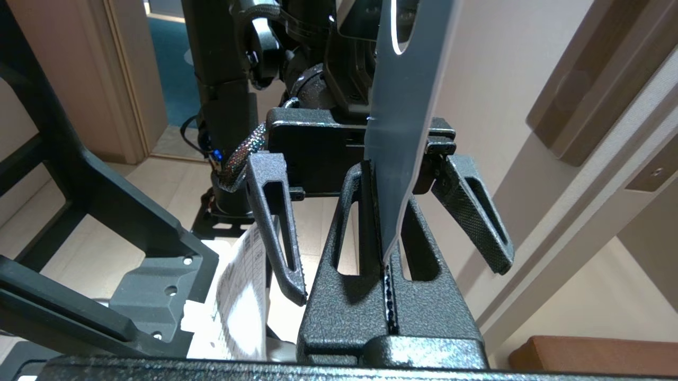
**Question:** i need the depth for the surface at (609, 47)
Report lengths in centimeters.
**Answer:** 23.4cm

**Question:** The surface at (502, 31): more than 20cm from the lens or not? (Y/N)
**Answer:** Y

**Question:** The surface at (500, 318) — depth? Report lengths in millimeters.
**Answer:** 394mm

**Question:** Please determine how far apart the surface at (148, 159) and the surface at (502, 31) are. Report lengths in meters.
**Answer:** 1.643m

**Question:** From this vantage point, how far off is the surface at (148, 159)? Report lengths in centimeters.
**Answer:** 160.7cm

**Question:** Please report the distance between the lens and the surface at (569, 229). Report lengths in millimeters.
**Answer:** 292mm

